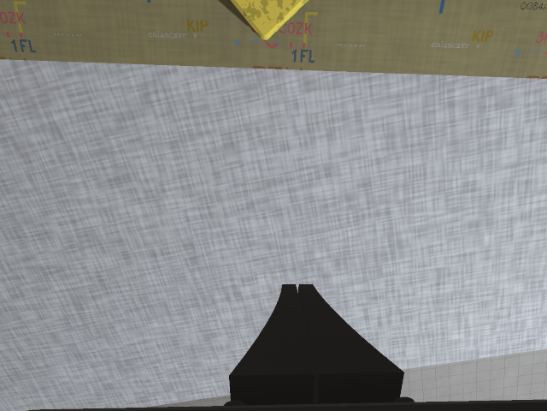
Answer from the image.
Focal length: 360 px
Along the camera's viewing axis, the point at (480,399) is 1.336 m out.
Looking at the point at (543,327) and the point at (183,78), the camera sits closer to the point at (183,78).
The actual distance between the point at (184,229) and the point at (543,327) is close to 0.317 m.
The point at (520,68) has a depth from the camera of 0.234 m.
The point at (420,296) has a depth from the camera of 0.305 m.
From the point at (190,205) to the point at (480,399) it is 1.520 m.
The 3D distance between the point at (183,78) and the point at (420,296) comes to 0.251 m.
From the lens, the point at (184,229) is about 0.282 m away.
